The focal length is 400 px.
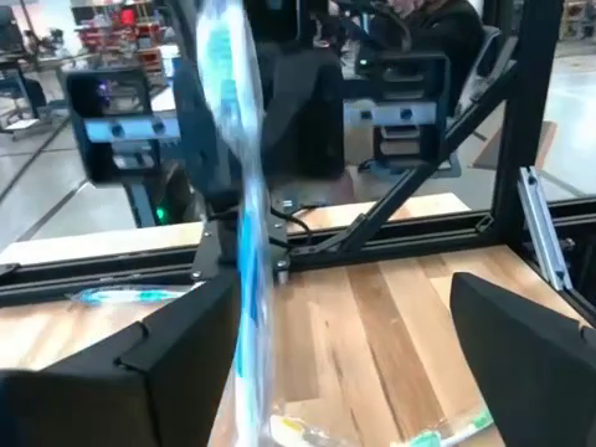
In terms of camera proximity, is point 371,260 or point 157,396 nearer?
point 157,396

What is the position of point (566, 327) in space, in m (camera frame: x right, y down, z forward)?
(0.049, 0.019, 0.071)

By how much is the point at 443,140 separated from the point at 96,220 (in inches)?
112.91

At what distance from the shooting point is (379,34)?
0.213 m

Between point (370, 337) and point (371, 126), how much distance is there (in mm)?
272

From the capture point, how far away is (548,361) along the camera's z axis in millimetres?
68

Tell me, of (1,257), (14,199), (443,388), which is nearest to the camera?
(443,388)

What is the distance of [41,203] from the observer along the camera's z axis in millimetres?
3094

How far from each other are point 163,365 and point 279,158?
0.307 ft

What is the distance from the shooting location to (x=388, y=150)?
211 millimetres

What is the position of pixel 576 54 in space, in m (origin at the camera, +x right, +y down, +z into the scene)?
(3.010, -1.831, 4.202)

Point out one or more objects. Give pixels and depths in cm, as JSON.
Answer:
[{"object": "wrapped brush", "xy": [250, 236], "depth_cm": 13.7}]

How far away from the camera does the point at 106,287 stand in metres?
0.523

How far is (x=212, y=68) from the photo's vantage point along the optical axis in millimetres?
131

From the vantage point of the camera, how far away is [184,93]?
0.174 meters

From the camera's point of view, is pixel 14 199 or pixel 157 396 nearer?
pixel 157 396

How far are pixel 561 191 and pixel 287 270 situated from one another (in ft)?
8.133

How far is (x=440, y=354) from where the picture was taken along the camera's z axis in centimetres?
38.2
